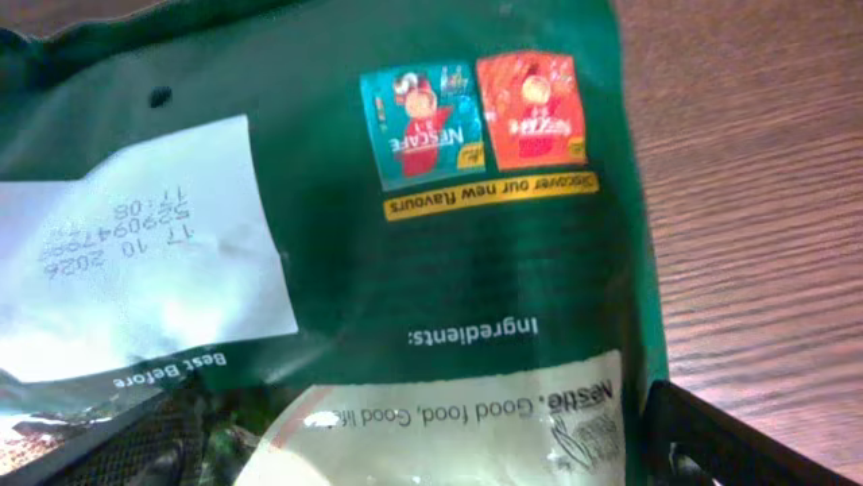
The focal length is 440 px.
horizontal and vertical TCP correction for the green bag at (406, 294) = Left by 0.1 inches and up by 1.1 inches.
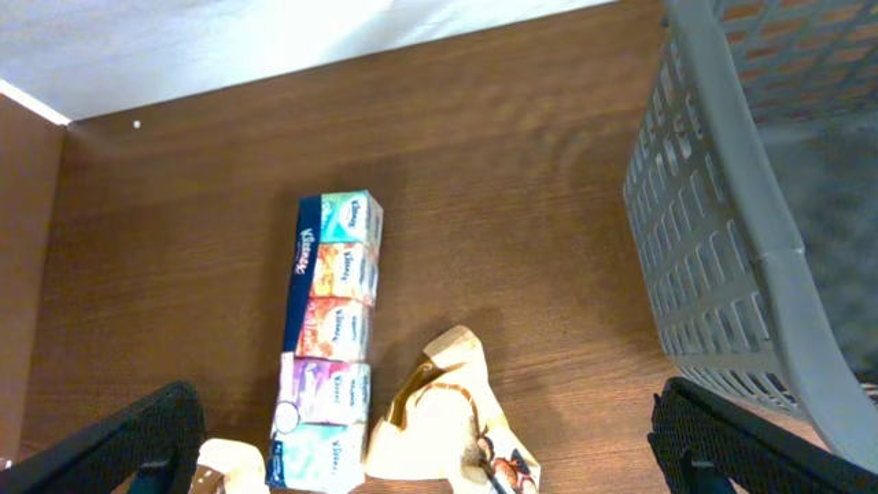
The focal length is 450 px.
horizontal and vertical TCP correction for the beige snack wrapper at (443, 438) = Right by 0.1 inches and down by 9.5 inches.
